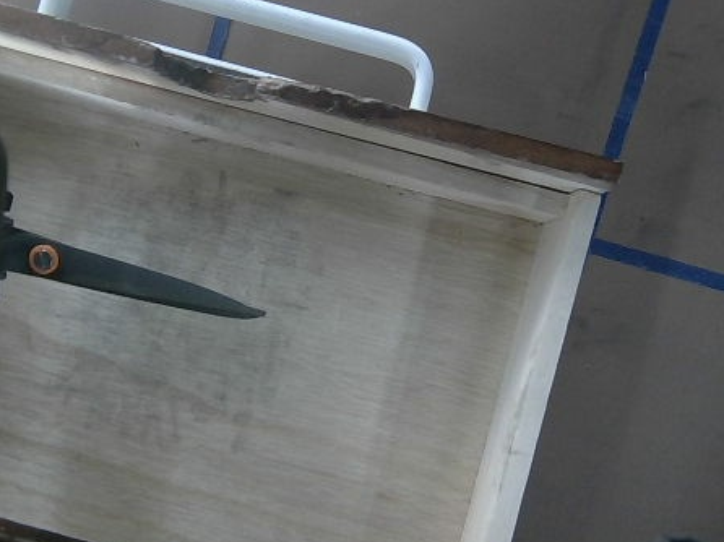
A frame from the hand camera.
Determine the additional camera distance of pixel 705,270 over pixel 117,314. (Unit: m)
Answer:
Around 0.103 meters deeper.
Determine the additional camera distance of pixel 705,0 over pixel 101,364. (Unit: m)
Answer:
Around 0.089 meters deeper.
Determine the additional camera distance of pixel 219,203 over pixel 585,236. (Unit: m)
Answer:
Around 0.049 meters deeper.
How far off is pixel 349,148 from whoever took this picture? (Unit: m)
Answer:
About 0.308 meters from the camera.
